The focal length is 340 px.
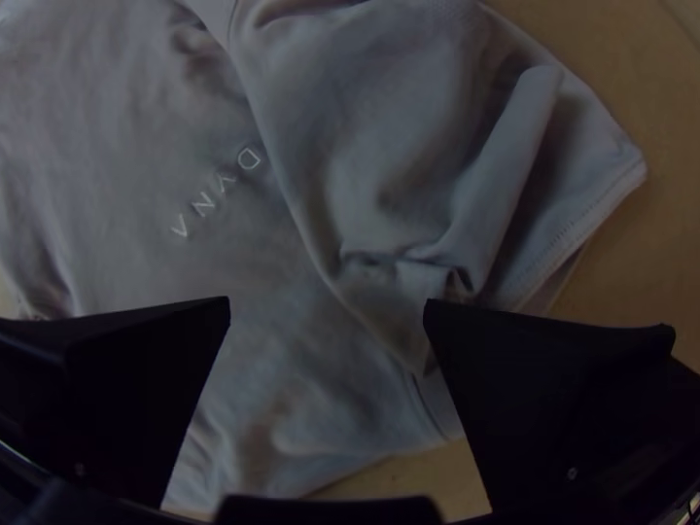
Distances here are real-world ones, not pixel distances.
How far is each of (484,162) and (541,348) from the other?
0.290 ft

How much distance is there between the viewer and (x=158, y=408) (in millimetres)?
66

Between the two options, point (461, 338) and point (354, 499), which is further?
point (354, 499)

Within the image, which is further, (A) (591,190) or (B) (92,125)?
(B) (92,125)

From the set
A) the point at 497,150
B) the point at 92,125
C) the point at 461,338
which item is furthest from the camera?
the point at 92,125

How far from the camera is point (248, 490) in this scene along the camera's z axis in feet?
0.497

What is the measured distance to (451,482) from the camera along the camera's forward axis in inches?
5.95

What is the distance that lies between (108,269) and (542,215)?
0.218m

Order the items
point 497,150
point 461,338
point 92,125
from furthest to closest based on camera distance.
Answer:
point 92,125, point 497,150, point 461,338

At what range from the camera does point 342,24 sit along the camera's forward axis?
0.108m

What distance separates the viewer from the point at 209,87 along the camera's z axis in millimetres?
139

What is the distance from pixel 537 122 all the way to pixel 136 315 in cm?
14.9

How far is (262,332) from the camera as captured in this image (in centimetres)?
14.7

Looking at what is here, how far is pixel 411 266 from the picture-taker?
0.137m

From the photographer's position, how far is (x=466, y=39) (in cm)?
10.4

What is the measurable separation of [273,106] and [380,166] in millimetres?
51

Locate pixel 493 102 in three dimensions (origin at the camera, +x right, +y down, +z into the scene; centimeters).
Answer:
(6.9, -7.2, 13.3)

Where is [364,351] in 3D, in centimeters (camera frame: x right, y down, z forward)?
(0.7, 4.0, 14.7)

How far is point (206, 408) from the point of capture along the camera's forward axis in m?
0.149

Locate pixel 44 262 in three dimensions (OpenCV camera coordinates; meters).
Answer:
(-0.192, 0.008, 0.146)

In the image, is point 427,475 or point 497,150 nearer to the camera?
point 497,150

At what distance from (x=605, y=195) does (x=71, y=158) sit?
0.945 ft

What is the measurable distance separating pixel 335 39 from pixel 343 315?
4.59 inches
